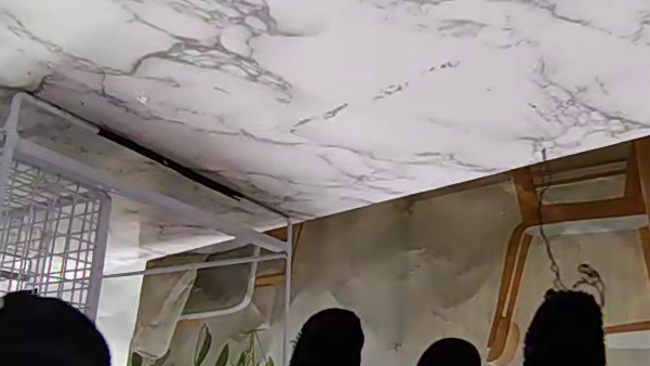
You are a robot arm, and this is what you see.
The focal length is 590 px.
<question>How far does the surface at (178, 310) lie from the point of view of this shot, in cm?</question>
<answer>101.4 cm</answer>
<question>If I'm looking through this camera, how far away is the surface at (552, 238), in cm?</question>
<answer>59.1 cm</answer>
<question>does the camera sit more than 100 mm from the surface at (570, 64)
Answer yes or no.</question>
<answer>Yes</answer>
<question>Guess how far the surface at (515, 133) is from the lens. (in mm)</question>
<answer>356 mm</answer>
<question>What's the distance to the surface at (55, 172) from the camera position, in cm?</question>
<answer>36.3 cm</answer>
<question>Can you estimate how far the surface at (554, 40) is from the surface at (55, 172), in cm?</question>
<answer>28.2 cm</answer>
